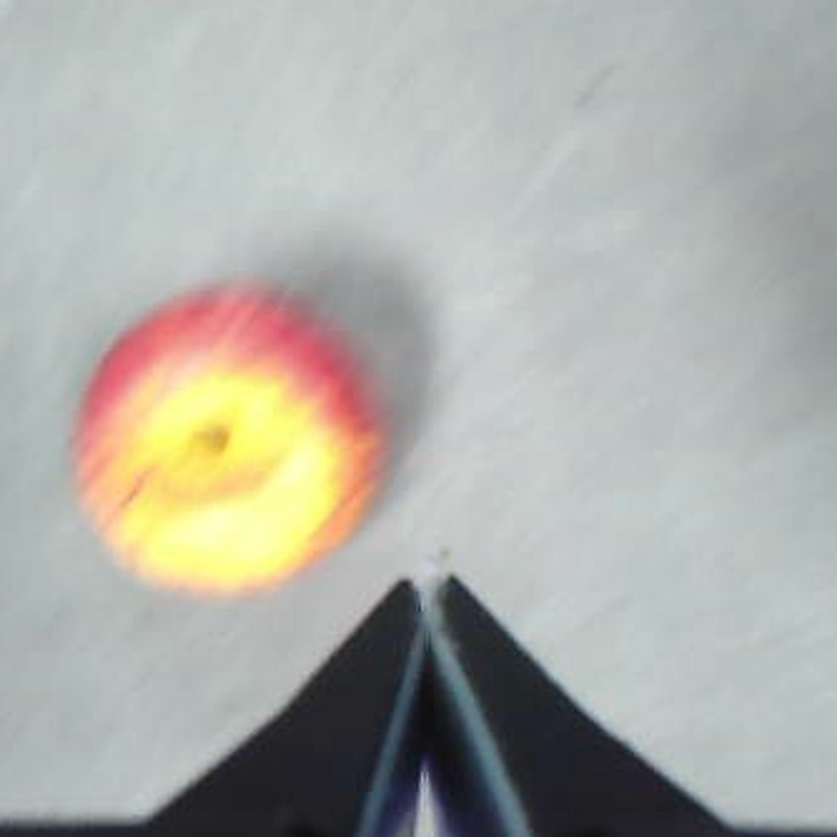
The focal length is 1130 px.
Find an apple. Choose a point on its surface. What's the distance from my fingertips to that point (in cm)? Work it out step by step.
Where the fingertips would meet: at (432, 605), depth: about 13.4 cm
Apple: at (226, 439), depth: about 26.8 cm
Ahead = object depth - fingertip depth = 26.8 - 13.4 = 13.4 cm
Right of the fingertips: about -4.9 cm
Down from the fingertips: about -1.3 cm
Total distance = sqrt(ahead^2 + right^2 + down^2) = sqrt(13.4^2 + (-4.9)^2 + (-1.3)^2) = 14.3 cm
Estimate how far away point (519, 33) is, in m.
0.334
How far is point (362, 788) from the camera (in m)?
0.083
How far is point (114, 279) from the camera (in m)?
0.352
